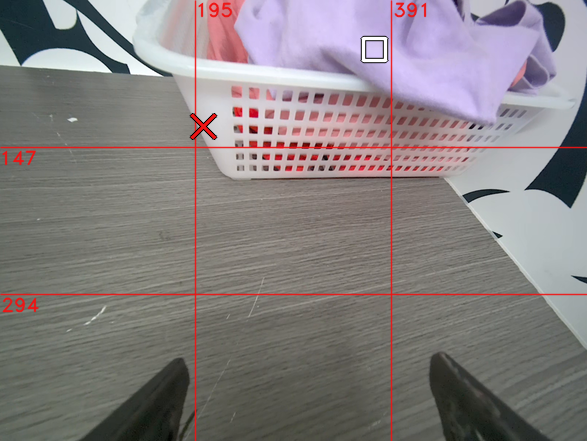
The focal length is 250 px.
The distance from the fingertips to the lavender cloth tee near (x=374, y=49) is 6.9in.
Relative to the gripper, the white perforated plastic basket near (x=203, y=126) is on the left.
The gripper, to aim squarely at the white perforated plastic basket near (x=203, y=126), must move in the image up.
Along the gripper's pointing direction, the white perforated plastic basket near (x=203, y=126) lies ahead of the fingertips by 5.1in.
